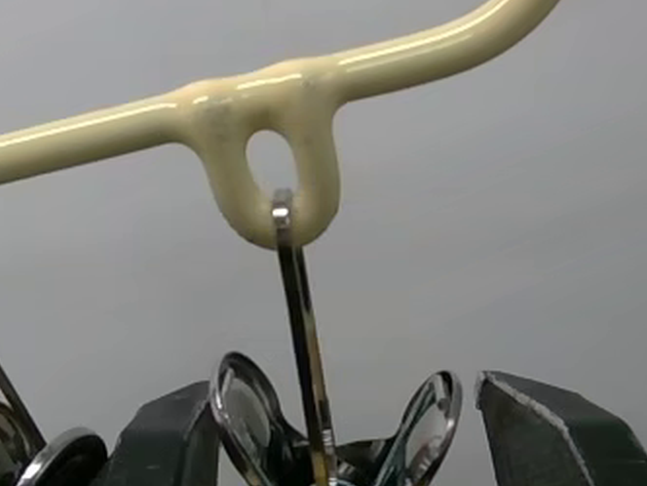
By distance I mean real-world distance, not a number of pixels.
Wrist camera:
range pixel (121, 475) to pixel (273, 110)	2 inches.
pixel (275, 75) depth estimate	4 inches.
lens-to-pixel (211, 445) distance	4 inches.
more distant: pixel (564, 473) or pixel (219, 137)	Pixel (219, 137).
pixel (121, 475) camera depth	3 inches.
distance pixel (219, 137) to pixel (20, 141)	1 inch.
